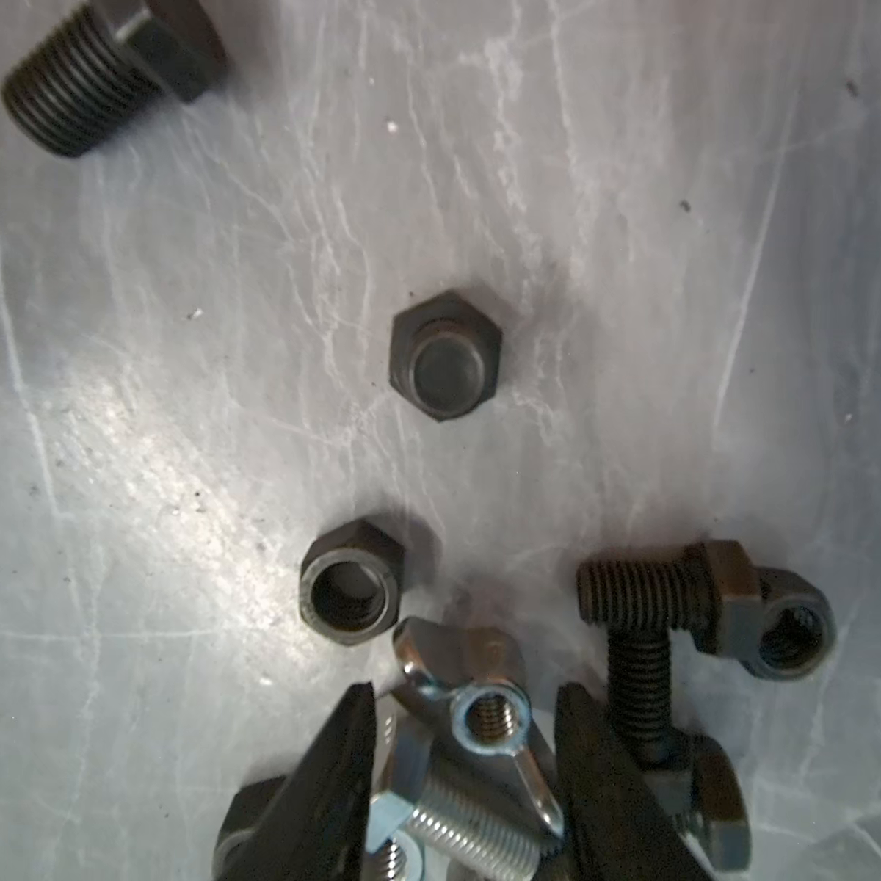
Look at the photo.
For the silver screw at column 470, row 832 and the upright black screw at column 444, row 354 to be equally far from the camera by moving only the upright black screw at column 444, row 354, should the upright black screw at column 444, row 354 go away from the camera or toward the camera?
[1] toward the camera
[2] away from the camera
2
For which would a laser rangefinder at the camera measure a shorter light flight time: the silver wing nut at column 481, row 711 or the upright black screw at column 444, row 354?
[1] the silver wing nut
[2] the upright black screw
2
